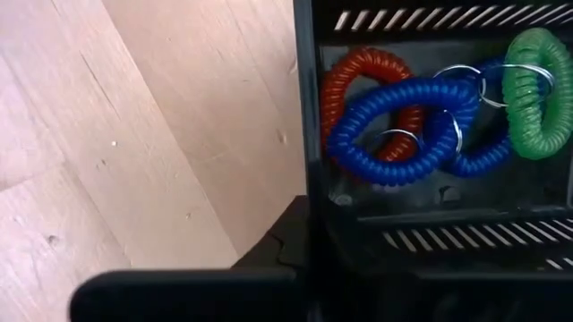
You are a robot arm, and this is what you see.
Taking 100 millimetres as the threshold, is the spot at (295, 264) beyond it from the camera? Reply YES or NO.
NO
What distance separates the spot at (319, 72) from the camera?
Around 121 millimetres.
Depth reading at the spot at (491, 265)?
It's roughly 115 millimetres from the lens.
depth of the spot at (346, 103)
Somewhere near 122 millimetres.
